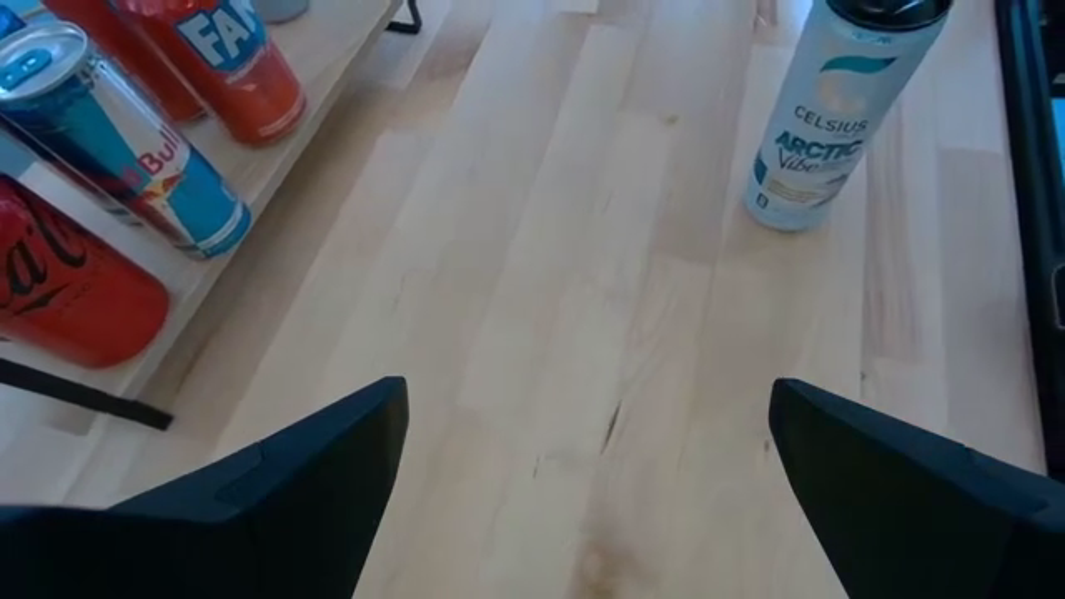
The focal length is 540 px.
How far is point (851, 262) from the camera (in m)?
0.356
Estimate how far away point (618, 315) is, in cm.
35.5
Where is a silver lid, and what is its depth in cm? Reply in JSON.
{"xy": [42, 50], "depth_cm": 24.9}
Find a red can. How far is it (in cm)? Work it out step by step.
Position in the image: (84, 301)
Edges: (18, 340), (92, 235)
Size in pixels = sqrt((92 - 18)**2 + (340 - 235)**2) = 128 px
Real size ~ 6.2 cm
Distance from the camera = focal length * real size / size in pixels = 540 * 6.2 / 128 = 26.2 cm
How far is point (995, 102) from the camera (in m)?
0.405
